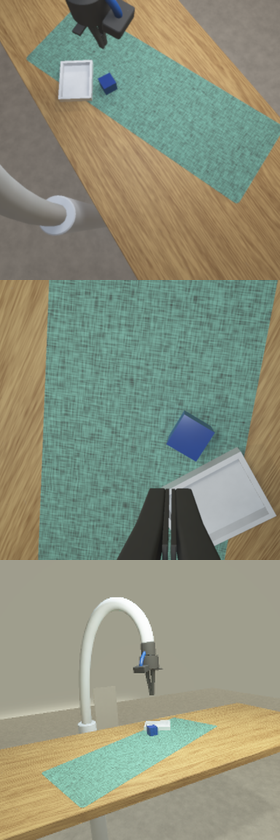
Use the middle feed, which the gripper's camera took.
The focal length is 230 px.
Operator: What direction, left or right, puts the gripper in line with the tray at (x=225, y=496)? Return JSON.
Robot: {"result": "right"}
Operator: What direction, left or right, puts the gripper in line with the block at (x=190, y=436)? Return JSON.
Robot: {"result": "right"}
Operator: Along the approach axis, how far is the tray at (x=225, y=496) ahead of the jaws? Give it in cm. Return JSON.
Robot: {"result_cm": 16.7}
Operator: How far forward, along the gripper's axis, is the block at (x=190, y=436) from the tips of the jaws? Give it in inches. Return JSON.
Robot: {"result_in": 5.4}
